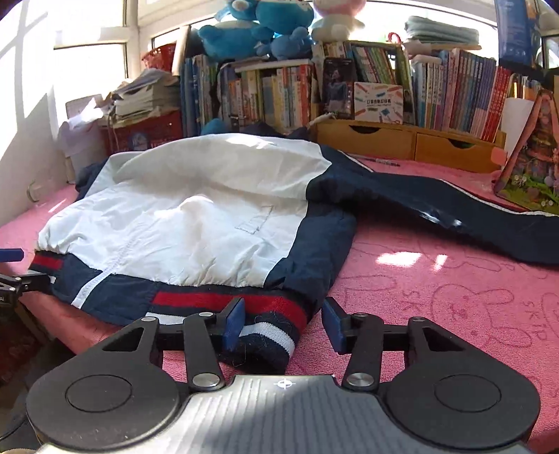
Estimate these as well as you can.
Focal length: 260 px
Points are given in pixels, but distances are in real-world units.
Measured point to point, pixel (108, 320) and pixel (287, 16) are 0.70 m apart.
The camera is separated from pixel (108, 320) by 0.16 m.
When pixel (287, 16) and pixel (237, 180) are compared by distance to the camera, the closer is pixel (237, 180).
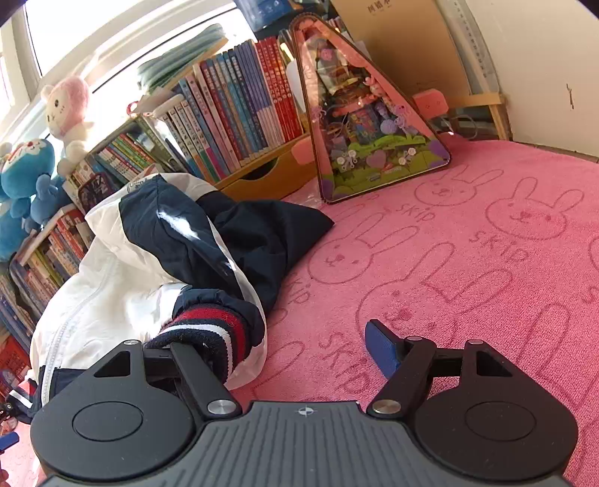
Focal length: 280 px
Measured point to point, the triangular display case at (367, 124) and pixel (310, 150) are 0.10 m apart.
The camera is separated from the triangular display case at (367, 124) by 0.31 m.
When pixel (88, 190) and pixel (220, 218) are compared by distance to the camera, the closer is pixel (220, 218).
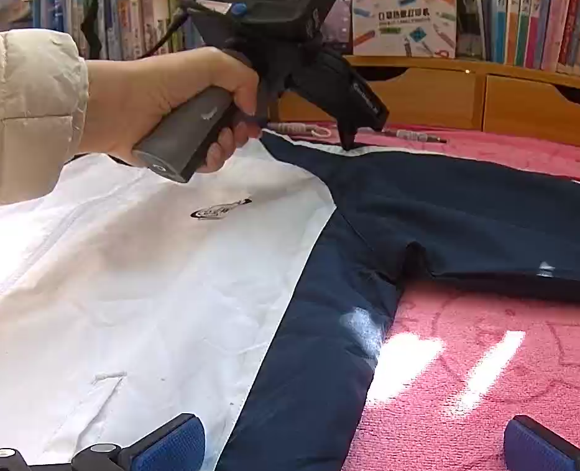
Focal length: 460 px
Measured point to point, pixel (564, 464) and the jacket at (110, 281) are 0.23 m apart.
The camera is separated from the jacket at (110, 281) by 0.24 m.
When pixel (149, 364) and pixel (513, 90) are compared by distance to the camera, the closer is pixel (149, 364).
